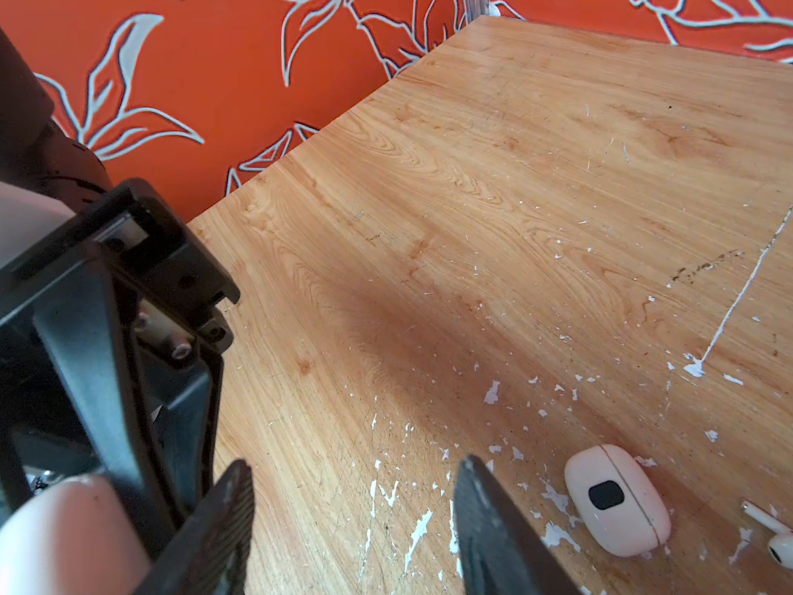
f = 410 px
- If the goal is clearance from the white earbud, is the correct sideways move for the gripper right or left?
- left
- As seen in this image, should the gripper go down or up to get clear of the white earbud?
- up
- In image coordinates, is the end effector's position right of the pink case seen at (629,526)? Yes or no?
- no
